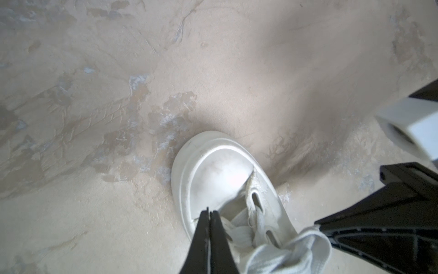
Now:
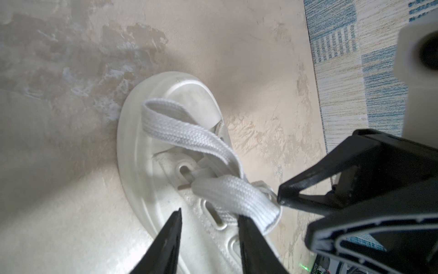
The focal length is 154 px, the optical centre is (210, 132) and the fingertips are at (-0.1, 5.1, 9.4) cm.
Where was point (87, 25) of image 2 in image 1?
[138, 119]
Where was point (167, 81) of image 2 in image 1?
[193, 159]
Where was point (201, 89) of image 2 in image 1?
[225, 152]
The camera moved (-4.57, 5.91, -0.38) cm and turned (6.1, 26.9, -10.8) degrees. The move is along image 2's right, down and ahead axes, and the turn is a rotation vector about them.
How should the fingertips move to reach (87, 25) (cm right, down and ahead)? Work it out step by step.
Match in image 1: (138, 119)
Lens distortion: small
With the camera's turn undone = (138, 119) rotated by (-6.1, -26.9, 10.8) degrees = (20, 105)
Shift in y = 105 - 25 = 80 px
Pixels from centre = 105 - 132 = -27 px
Depth = (focal length * move down - pixels from centre * move ahead) / shift = (154 * 5.91 - (-27) * (-0.38)) / 80 = (910.14 - 10.26) / 80 = 899.88 / 80 = 11.2 cm
Right of the camera ≈ -9.0 cm
Down from the camera ≈ -7.4 cm
Offset = (right, down, depth) - fingertips = (-9.0, -7.4, 11.2) - (-0.1, 5.1, 9.4) = (-8.9, -12.5, 1.8) cm
Would closing now pinch that exact spot? no
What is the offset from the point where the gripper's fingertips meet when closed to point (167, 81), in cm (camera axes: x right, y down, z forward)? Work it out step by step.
Match in image 1: (193, 159)
Lens distortion: small
With the camera's turn undone = (193, 159) rotated by (-6.1, -26.9, 10.8) degrees = (100, 171)
Shift in y = 171 - 81 = 90 px
Pixels from centre = 171 - 132 = 39 px
Depth = (focal length * move down - pixels from centre * move ahead) / shift = (154 * 5.91 - 39 * (-0.38)) / 90 = (910.14 - (-14.82)) / 90 = 924.96 / 90 = 10.3 cm
Right of the camera ≈ -2.9 cm
Down from the camera ≈ -3.2 cm
Offset = (right, down, depth) - fingertips = (-2.9, -3.2, 10.3) - (-0.1, 5.1, 9.4) = (-2.8, -8.3, 0.9) cm
Would closing now pinch that exact spot? no
